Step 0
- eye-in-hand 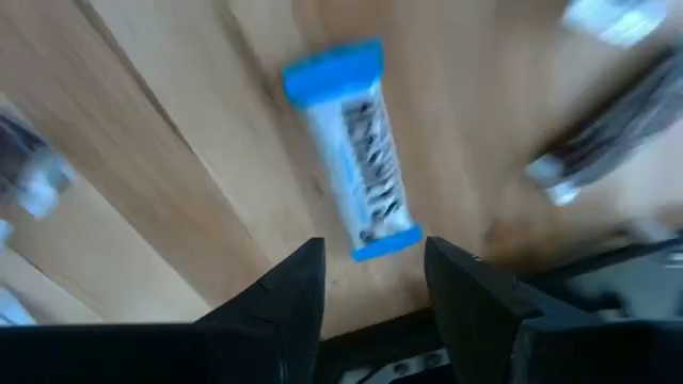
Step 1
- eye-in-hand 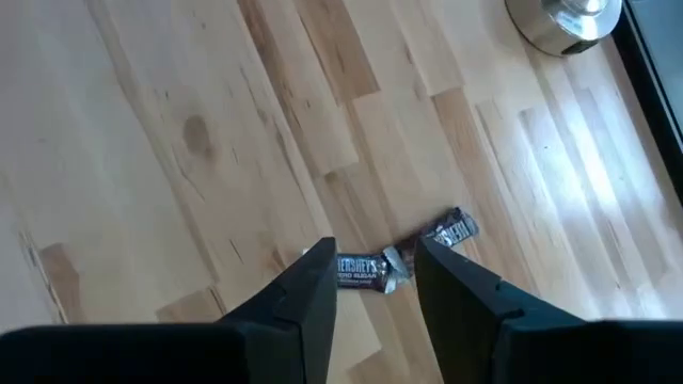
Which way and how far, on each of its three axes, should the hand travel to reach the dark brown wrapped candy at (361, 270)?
left: 0cm, down: 9cm, forward: 13cm
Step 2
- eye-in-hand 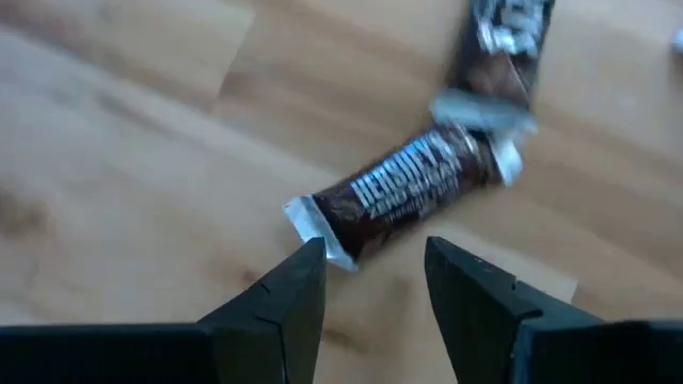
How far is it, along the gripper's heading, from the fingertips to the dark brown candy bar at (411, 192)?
1cm
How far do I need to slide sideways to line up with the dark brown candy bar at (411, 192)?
right: 1cm
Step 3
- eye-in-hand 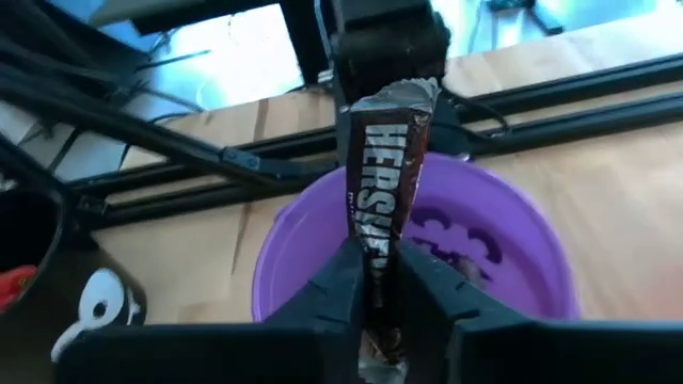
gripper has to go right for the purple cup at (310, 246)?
no
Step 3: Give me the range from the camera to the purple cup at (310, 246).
21cm
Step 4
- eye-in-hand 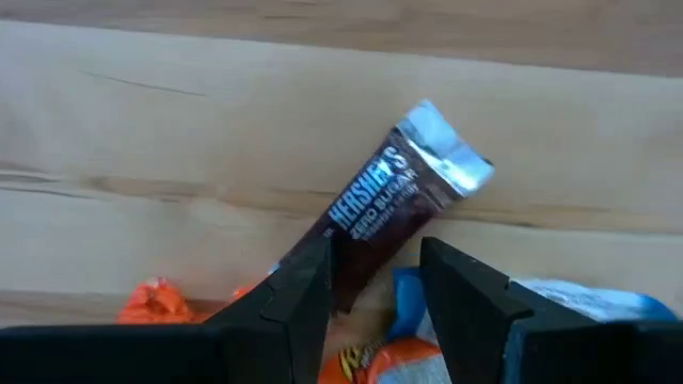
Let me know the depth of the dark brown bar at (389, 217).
10cm
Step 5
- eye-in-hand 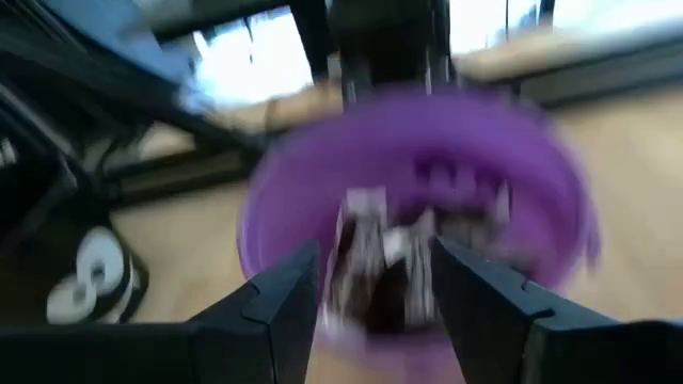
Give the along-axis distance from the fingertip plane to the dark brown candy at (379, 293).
5cm
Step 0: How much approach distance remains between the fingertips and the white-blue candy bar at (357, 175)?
4cm
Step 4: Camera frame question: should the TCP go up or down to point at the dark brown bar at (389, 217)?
up
